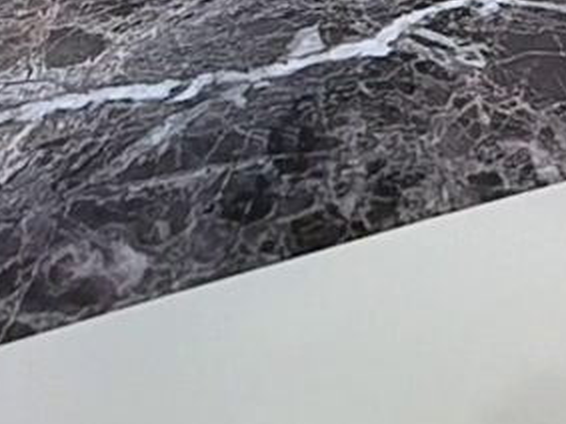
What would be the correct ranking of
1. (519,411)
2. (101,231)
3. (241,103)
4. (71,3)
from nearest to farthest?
1. (519,411)
2. (101,231)
3. (241,103)
4. (71,3)

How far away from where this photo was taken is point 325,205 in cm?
14.1

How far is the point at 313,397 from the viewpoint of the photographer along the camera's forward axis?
0.376 feet

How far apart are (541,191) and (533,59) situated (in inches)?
1.90

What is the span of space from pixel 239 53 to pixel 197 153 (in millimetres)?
34

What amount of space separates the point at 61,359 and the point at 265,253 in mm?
44

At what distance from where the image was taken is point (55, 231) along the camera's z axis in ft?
0.442

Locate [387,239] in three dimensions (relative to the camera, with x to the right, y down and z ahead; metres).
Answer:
(0.021, 0.005, 0.135)

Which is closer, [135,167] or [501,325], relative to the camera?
[501,325]

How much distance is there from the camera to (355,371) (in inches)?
4.64

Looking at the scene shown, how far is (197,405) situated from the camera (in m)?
0.113

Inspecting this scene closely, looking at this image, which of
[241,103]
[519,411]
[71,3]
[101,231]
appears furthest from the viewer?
[71,3]

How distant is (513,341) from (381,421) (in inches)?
1.20

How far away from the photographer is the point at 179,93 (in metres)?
0.158

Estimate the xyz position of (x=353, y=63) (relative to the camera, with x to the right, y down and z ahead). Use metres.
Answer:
(0.017, -0.037, 0.167)

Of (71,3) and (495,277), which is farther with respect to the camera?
(71,3)

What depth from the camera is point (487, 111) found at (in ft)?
0.526

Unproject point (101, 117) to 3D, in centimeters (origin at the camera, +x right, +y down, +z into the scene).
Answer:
(-4.2, -2.2, 15.3)

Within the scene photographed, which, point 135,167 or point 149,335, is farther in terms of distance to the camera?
point 135,167

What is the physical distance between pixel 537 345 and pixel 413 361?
0.98 inches

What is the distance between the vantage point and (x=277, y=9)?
178mm

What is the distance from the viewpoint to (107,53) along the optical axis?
0.166 meters

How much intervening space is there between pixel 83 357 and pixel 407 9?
125mm
